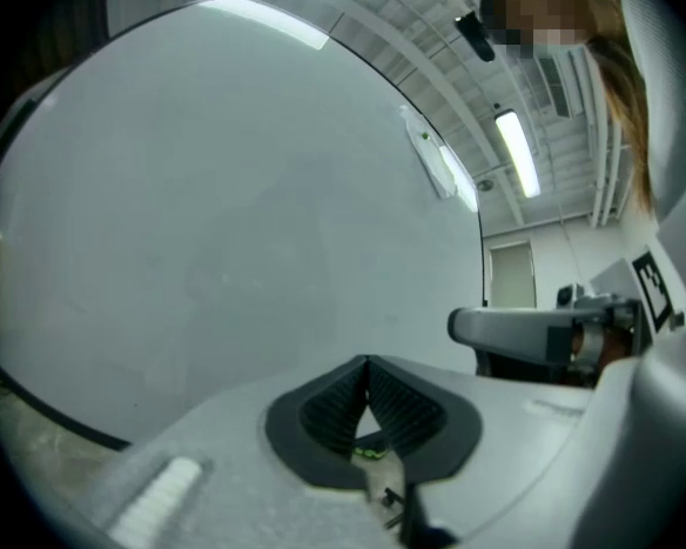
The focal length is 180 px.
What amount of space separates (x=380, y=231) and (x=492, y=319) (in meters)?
0.20

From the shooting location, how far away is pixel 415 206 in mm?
318

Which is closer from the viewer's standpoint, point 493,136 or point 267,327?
point 267,327

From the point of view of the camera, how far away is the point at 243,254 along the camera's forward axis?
0.512ft

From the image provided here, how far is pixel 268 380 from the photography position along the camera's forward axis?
0.16m

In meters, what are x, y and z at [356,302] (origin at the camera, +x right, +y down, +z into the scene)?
(0.017, 0.036, 0.223)

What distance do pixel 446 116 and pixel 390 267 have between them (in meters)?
1.76

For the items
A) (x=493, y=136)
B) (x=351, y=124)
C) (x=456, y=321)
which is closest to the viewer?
(x=456, y=321)

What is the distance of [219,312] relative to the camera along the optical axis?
0.462 feet

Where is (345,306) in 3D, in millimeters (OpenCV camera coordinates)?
(3, 39, 215)

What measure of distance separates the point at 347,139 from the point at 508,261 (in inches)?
126.54

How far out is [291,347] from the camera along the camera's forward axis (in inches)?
6.89

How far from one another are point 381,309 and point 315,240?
5.21 inches

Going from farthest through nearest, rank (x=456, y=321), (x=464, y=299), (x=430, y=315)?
(x=464, y=299), (x=430, y=315), (x=456, y=321)

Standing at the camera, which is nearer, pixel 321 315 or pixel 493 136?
pixel 321 315

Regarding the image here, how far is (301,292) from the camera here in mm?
186

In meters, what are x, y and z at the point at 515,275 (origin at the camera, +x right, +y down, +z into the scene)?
(2.611, 0.036, 2.016)

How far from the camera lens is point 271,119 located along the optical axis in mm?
171

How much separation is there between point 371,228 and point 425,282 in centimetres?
15.8

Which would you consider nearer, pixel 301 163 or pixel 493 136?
pixel 301 163

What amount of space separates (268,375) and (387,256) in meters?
0.22

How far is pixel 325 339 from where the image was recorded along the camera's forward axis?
7.74 inches

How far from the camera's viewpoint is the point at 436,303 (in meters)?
0.33
